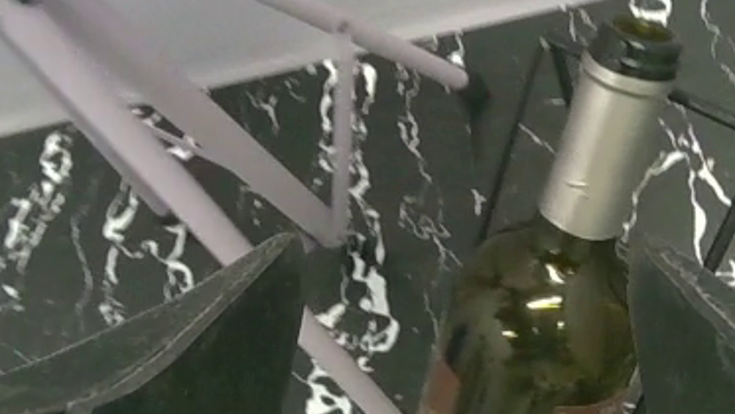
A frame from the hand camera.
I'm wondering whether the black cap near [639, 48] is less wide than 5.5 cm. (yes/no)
Yes
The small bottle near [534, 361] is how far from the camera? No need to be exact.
26 cm
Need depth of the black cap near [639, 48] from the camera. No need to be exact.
22 cm
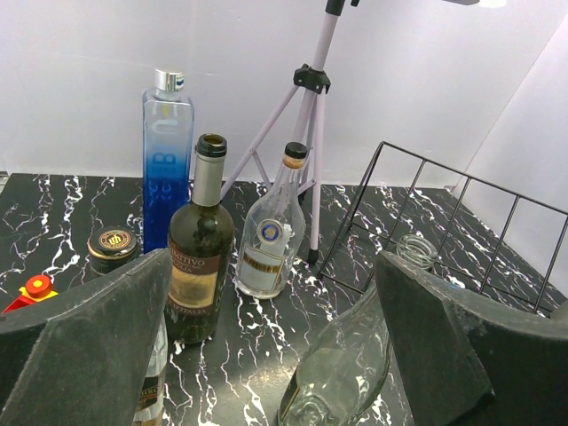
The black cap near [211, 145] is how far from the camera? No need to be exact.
32 cm
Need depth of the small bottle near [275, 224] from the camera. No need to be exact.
48 cm
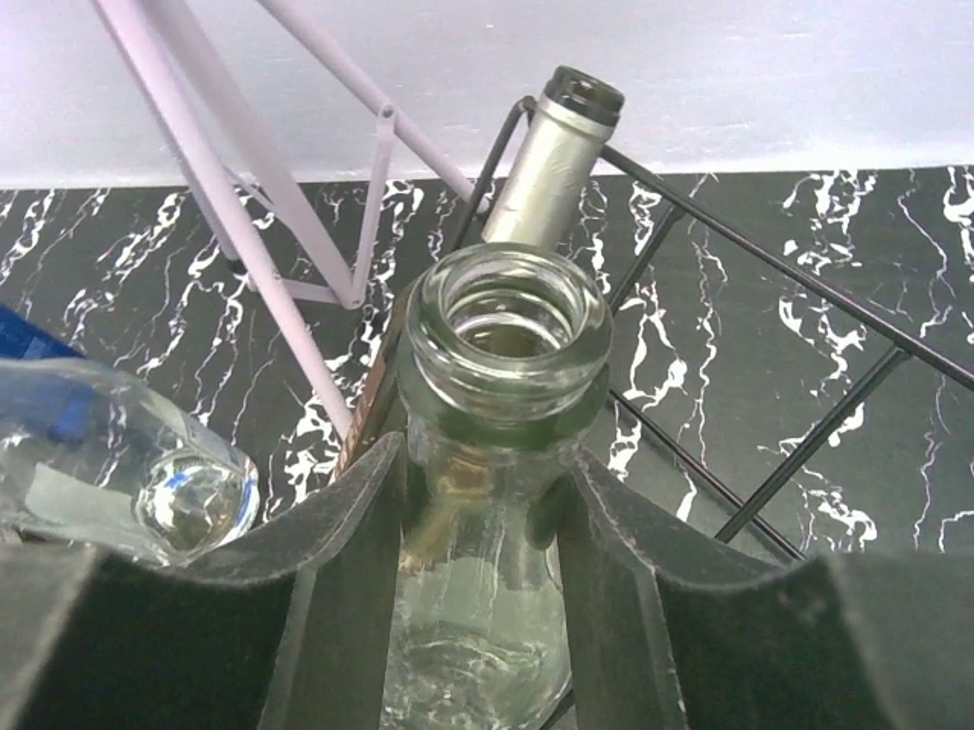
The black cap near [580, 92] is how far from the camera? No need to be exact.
20 cm
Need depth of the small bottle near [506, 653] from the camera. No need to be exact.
16 cm
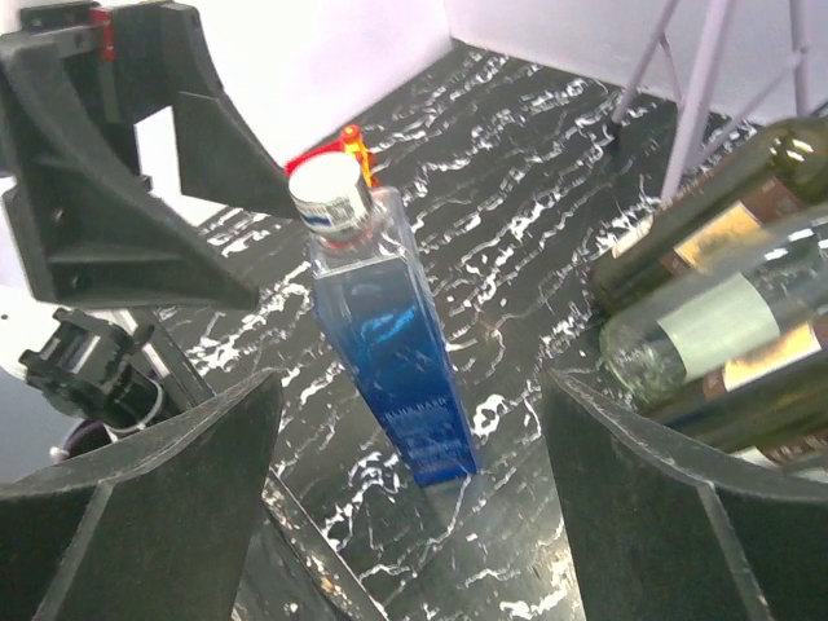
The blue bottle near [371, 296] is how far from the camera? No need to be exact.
25 cm
